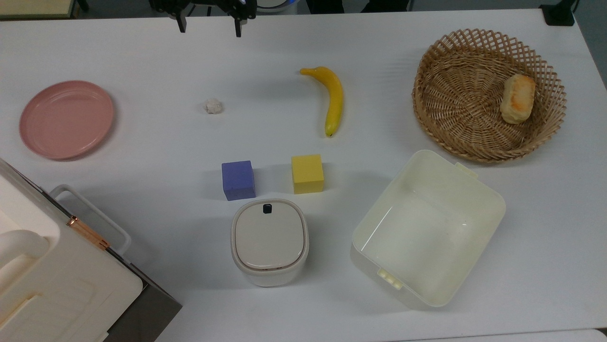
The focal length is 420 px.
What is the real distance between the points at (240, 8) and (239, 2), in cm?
1.0
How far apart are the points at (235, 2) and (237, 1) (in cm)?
0.3
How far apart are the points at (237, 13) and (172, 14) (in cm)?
9.7
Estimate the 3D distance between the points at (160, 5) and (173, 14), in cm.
2.1
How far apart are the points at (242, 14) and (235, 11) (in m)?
0.013
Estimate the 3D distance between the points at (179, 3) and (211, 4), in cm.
4.4
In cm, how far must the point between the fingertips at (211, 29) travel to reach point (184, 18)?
4.4
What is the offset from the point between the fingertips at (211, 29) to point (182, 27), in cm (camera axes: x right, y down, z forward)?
-4.0, 0.2, -1.8
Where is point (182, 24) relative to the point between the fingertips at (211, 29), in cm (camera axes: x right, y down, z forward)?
-4.1, -0.1, -2.0
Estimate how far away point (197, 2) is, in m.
0.610
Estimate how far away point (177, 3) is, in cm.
60.8
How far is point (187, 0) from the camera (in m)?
0.599
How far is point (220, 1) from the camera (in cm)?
59.8
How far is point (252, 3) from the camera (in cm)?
60.5
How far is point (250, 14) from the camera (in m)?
0.624
